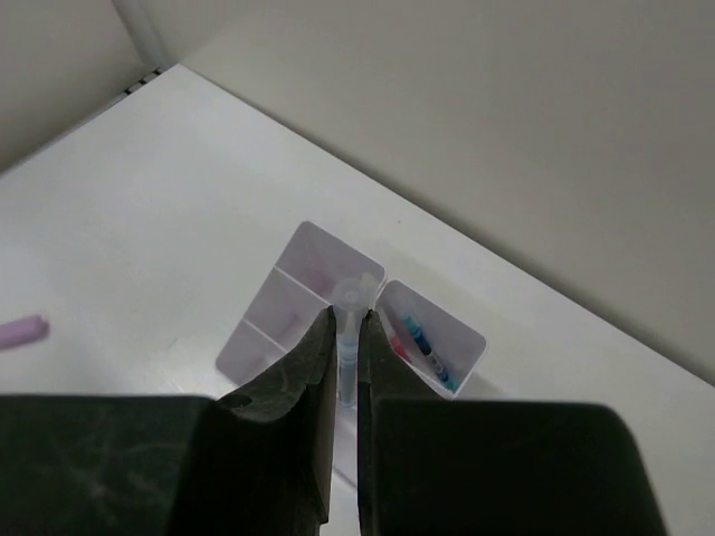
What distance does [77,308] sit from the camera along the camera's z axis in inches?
19.49

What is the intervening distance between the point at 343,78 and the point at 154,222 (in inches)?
11.66

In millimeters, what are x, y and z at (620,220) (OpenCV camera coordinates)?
(225, -39, 386)

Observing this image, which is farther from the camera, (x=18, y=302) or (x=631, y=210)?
(x=18, y=302)

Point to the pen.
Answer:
(351, 355)

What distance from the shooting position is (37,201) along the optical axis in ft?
1.872

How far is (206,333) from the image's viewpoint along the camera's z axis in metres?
0.482

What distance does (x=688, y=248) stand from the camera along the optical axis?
0.361 metres

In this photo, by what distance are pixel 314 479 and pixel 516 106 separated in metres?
0.368

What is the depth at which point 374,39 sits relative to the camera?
1.357ft

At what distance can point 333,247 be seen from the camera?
15.60 inches

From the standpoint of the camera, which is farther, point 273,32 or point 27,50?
point 27,50

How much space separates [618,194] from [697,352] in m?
0.210

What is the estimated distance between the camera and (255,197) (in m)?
0.576

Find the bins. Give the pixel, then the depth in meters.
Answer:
(288,302), 0.446 meters

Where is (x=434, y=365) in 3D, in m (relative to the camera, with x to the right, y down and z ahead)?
(0.064, 0.097, 0.419)

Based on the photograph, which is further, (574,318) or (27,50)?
(27,50)

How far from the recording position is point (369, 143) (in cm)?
54.6

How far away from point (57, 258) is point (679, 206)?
650mm
